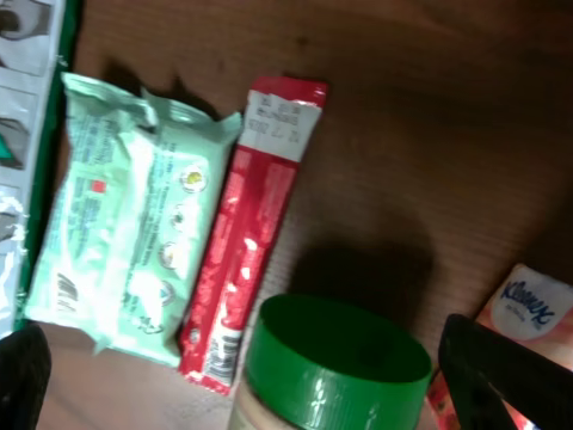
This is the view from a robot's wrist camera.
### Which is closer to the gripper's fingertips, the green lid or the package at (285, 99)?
The green lid.

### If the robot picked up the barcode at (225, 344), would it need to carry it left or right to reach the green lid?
Right.

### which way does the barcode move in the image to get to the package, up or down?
Up.

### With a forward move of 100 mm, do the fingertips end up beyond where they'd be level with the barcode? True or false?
True.

